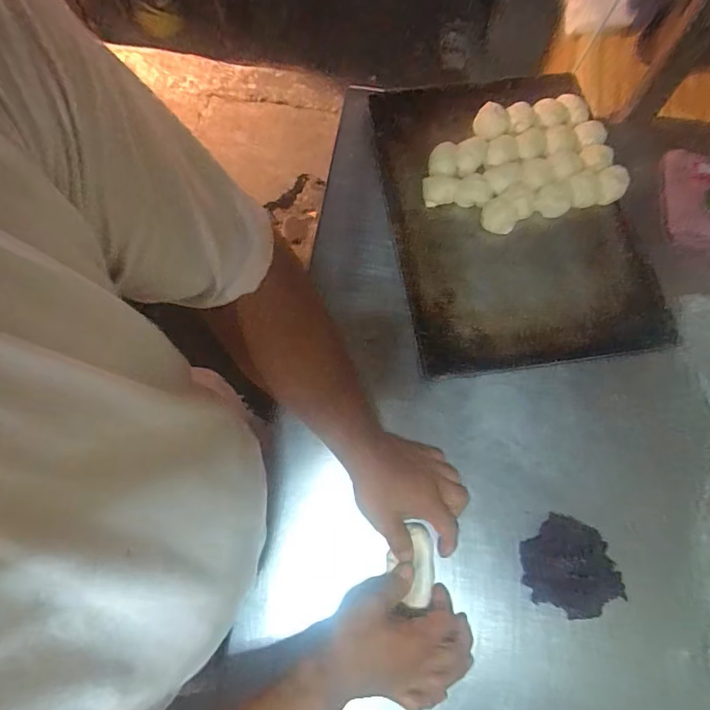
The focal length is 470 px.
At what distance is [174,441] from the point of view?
267mm

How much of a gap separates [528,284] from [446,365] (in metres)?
0.166

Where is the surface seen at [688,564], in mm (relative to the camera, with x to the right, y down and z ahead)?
(366, 230, 520)

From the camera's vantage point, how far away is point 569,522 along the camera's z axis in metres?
0.537

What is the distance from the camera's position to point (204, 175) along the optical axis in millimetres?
267

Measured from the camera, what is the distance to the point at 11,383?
0.518ft

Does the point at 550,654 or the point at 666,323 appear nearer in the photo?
the point at 550,654

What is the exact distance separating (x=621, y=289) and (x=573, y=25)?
0.885m

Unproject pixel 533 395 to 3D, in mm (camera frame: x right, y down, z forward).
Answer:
(221, 50, 586)

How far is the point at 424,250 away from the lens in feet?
2.102

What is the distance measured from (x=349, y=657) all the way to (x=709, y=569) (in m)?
0.404

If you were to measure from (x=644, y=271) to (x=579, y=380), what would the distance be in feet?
0.587

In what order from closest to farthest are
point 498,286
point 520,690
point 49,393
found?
point 49,393 → point 520,690 → point 498,286

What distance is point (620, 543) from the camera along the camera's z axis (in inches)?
21.29

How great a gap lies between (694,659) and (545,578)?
0.534 feet

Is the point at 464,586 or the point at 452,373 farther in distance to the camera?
the point at 452,373

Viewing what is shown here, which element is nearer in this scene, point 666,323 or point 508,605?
point 508,605

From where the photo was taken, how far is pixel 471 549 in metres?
0.523

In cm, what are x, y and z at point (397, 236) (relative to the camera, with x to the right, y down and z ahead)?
(5.7, -16.1, 64.5)

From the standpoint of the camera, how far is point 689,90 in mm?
1109

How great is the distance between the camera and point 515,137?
676 mm

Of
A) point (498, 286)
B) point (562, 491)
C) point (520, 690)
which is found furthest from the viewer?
point (498, 286)

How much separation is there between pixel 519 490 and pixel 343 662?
0.274 meters
